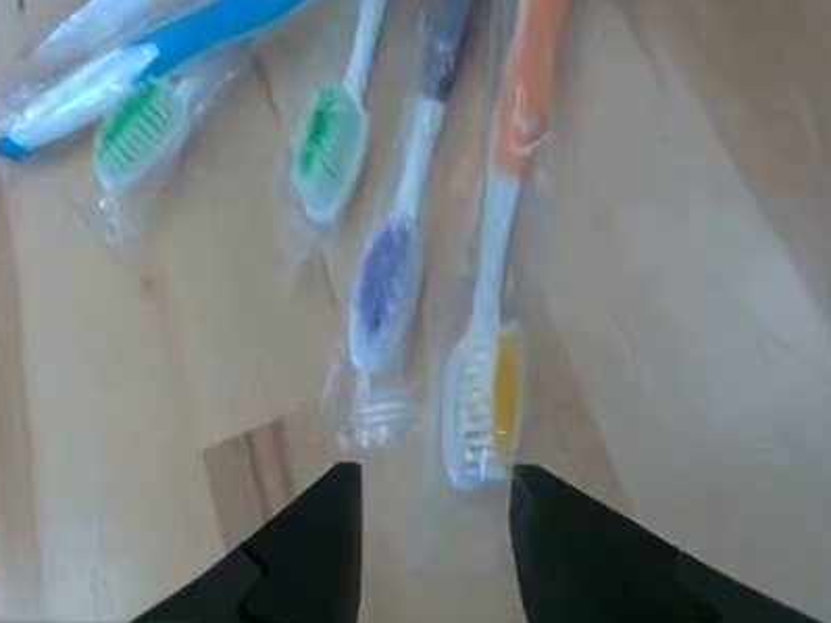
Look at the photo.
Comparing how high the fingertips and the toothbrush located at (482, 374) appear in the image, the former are lower.
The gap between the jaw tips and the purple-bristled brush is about 44 mm.
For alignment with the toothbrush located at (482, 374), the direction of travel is right.
